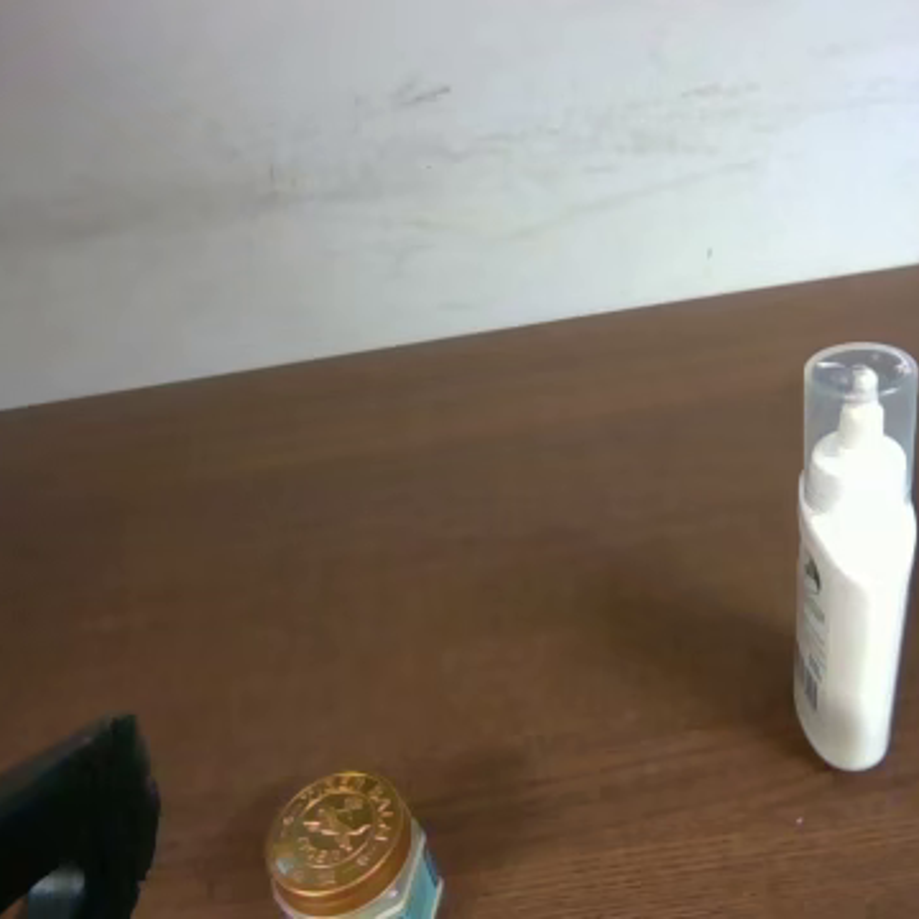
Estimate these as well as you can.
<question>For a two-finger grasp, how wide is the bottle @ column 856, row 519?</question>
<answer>30 mm.</answer>
